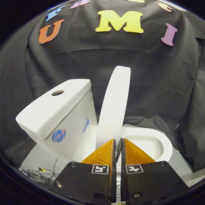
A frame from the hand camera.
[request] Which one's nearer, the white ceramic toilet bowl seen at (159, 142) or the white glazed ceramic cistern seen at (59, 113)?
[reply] The white glazed ceramic cistern
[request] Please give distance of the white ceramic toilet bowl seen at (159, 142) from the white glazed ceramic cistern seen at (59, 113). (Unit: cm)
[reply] 56.7 cm
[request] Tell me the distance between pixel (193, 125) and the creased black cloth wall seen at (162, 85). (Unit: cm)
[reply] 63.0 cm
